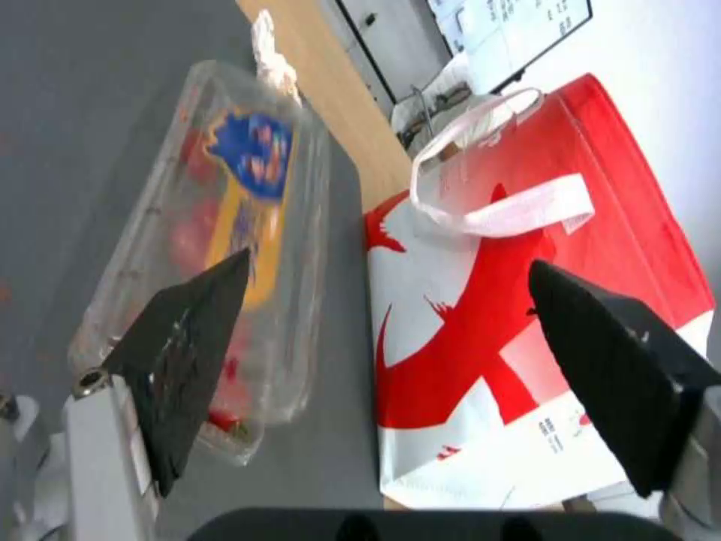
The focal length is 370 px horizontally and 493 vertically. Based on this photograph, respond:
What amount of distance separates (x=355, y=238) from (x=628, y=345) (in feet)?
1.306

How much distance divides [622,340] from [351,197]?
1.418ft

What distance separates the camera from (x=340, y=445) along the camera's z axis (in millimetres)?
313

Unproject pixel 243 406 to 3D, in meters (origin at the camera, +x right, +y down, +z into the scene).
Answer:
(-0.070, 0.061, 0.221)

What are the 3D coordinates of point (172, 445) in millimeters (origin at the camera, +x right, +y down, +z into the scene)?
(-41, 29, 80)

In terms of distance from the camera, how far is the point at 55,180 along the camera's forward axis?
186 millimetres

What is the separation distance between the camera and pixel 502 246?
11.81 inches

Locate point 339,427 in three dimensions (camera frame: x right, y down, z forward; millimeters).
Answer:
(-17, 100, 319)

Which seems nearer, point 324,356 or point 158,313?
point 158,313

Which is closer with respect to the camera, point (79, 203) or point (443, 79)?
point (79, 203)

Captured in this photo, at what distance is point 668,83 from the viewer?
2792 millimetres

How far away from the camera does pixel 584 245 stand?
10.36 inches

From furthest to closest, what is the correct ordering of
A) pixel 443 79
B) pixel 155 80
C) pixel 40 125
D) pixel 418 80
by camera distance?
pixel 418 80, pixel 443 79, pixel 155 80, pixel 40 125

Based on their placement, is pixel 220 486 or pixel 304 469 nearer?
pixel 220 486

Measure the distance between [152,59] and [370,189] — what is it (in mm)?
355

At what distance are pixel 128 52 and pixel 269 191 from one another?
129 mm

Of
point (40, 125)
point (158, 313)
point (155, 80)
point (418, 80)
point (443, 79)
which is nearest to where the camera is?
point (158, 313)

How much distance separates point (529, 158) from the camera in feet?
0.997

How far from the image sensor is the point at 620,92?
2911 mm

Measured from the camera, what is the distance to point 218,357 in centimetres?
10.3

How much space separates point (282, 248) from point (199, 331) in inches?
9.52

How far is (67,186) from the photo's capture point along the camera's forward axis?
19.1 centimetres
